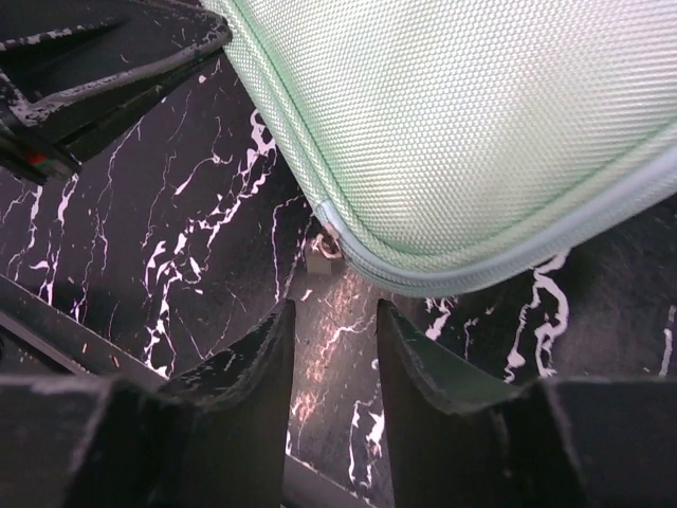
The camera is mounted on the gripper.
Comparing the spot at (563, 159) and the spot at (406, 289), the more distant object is the spot at (406, 289).
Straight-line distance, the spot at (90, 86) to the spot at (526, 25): 5.3 inches.
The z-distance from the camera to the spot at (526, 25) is 4.2 inches.
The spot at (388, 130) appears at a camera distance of 4.8 inches.
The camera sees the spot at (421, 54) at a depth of 4.6 inches.
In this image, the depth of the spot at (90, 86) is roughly 5.3 inches.
